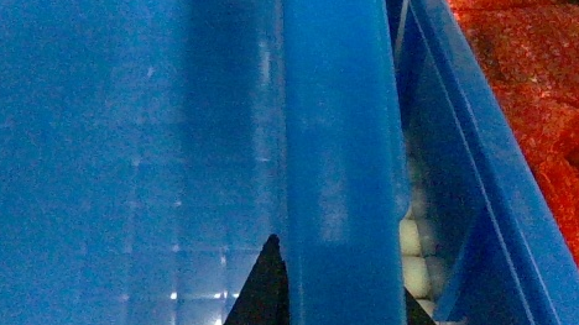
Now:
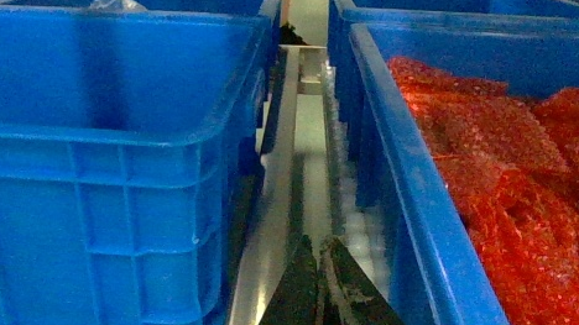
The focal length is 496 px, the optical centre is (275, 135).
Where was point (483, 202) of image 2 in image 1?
[553, 164]
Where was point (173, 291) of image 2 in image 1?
hidden
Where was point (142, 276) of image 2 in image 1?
hidden
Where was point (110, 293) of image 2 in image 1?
hidden
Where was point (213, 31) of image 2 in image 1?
out of view
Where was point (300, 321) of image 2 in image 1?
on the gripper
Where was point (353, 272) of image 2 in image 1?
on the gripper
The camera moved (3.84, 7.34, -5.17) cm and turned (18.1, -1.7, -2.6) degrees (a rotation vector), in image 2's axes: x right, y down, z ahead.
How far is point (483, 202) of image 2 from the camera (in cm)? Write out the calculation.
Match in image 1: (553, 164)
Lens distortion: small
With the camera's turn undone = (553, 164) rotated by (-18.1, 1.7, 2.6) degrees = (590, 347)
Shift in y = 347 - 202 = 145 px
Pixels from centre = 347 - 135 = 212 px
Depth = (focal length * move down - pixels from centre * move ahead) / shift = (496 * 7.34 - 212 * (-5.17)) / 145 = (3640.64 - (-1096.04)) / 145 = 4736.68 / 145 = 32.7 cm
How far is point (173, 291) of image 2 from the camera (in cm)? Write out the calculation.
Match in image 1: hidden, so can't triangulate
Depth by eye ~ 31.4 cm
